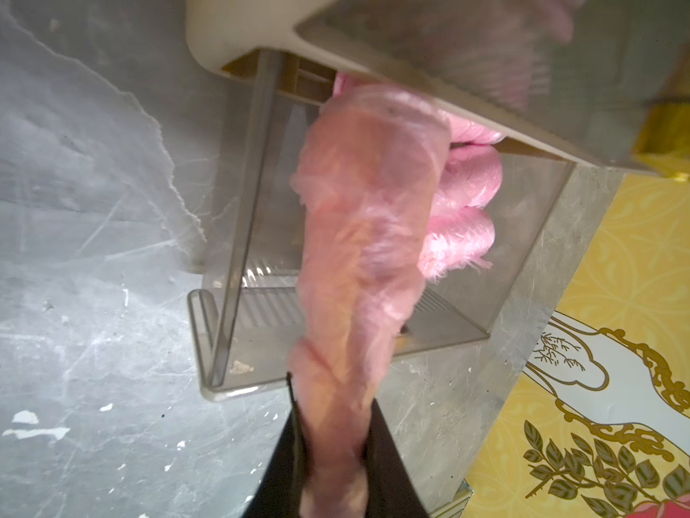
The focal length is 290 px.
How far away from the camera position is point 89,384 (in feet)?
0.462

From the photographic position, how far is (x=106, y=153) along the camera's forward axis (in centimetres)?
11.3

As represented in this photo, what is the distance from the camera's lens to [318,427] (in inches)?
2.78

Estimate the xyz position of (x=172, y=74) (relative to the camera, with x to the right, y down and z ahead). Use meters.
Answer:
(-0.072, -0.073, 0.115)

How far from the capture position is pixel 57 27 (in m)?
0.094

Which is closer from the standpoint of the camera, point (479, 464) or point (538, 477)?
point (538, 477)

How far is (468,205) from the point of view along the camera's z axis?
0.528 ft

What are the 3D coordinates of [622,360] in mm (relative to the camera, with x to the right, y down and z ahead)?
(421, 144, 469)

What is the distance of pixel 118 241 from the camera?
0.414 feet

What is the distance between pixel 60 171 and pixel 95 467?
15.3 cm

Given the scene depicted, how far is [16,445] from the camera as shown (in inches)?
5.21

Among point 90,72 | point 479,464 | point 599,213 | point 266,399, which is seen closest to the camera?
point 90,72

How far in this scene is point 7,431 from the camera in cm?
12.9

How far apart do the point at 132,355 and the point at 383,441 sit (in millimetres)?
144

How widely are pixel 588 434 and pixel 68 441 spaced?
2.132 feet

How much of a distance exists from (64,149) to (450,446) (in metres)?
0.529

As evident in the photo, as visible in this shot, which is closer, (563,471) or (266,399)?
(266,399)

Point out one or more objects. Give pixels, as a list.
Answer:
- pink roll [361,232]
